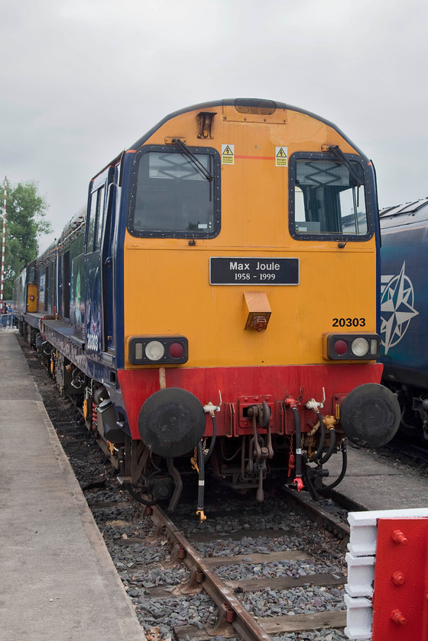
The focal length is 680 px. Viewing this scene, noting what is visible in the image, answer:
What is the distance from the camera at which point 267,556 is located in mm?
5219

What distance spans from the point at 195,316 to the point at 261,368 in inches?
27.7

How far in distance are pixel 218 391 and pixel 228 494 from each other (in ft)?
5.70

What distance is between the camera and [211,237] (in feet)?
18.3

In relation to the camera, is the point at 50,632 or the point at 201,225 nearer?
the point at 50,632

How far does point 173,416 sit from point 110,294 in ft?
4.22

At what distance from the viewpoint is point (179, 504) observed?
6.40 metres

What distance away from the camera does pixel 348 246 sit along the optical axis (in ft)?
19.3

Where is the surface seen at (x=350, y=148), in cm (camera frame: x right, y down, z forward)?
(120, -151, 595)

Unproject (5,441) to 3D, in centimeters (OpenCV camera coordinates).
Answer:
(-267, 155, 868)

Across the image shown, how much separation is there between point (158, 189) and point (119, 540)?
294 centimetres

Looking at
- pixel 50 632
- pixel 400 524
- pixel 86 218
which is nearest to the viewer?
pixel 400 524

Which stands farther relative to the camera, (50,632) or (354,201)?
(354,201)

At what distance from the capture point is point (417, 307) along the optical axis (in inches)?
333

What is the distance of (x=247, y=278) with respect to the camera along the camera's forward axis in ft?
18.5

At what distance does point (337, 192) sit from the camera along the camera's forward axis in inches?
235

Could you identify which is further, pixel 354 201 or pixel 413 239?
pixel 413 239

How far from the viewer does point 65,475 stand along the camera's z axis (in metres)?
7.07

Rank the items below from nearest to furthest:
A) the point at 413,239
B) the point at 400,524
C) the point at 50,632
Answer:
the point at 400,524
the point at 50,632
the point at 413,239

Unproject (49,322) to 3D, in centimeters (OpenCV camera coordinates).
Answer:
(-339, 4, 1392)

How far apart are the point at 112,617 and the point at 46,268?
15530 mm

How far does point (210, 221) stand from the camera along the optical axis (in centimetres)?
562

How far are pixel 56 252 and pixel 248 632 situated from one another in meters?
11.8
